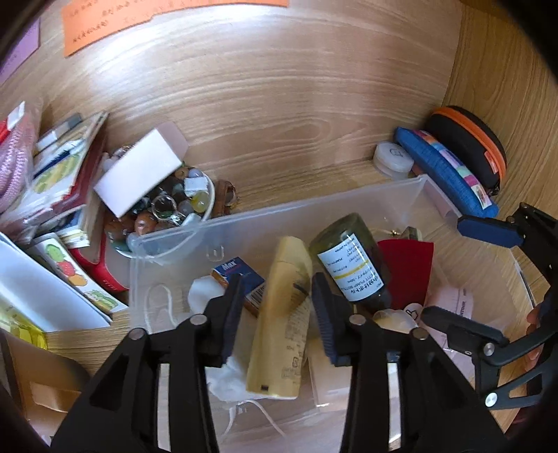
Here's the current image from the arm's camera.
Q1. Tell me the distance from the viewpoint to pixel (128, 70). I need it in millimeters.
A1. 112 millimeters

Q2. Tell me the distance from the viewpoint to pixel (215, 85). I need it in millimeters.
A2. 161 millimeters

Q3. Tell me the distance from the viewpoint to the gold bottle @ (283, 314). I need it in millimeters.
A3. 106 millimeters

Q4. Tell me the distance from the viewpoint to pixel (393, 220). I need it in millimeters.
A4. 213 millimeters

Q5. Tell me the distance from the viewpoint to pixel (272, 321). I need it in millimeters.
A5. 103 millimeters

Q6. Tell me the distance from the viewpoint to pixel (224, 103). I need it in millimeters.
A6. 179 millimeters

